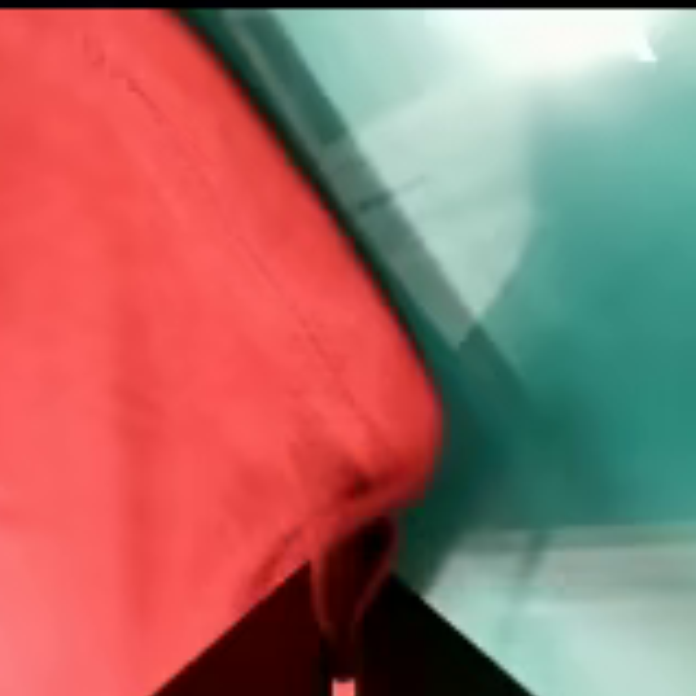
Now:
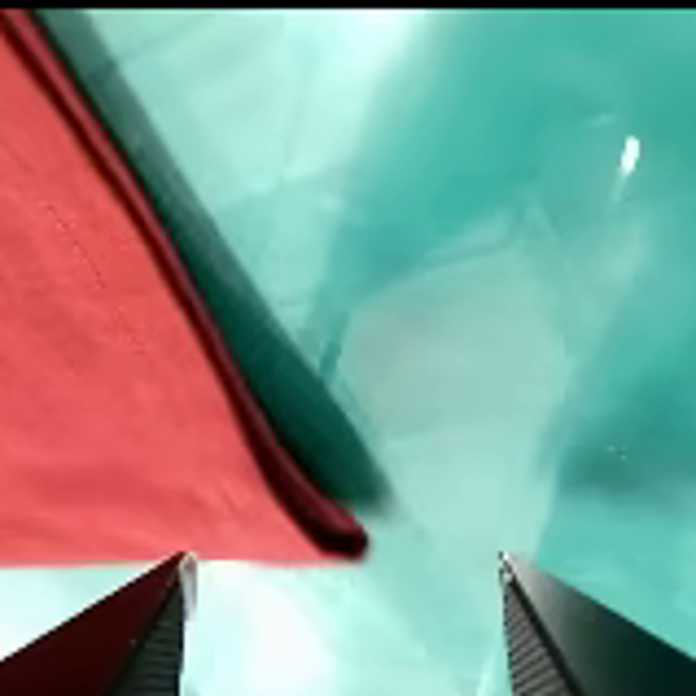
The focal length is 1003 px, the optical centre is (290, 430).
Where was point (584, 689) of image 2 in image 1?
on the gripper
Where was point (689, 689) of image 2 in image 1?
on the gripper
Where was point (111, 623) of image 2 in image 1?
on the gripper
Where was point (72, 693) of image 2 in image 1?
on the gripper
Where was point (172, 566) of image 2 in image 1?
on the gripper
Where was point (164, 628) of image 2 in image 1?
on the gripper
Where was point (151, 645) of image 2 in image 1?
on the gripper
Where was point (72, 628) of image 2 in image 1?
on the gripper
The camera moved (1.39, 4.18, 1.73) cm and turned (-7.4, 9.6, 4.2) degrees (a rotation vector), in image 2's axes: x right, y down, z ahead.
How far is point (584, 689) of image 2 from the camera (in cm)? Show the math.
Same point in image 1: it moves with the camera, so can't triangulate
Estimated depth ≈ 13.2 cm
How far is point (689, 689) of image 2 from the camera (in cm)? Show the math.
Same point in image 1: it moves with the camera, so can't triangulate
Estimated depth ≈ 11.9 cm
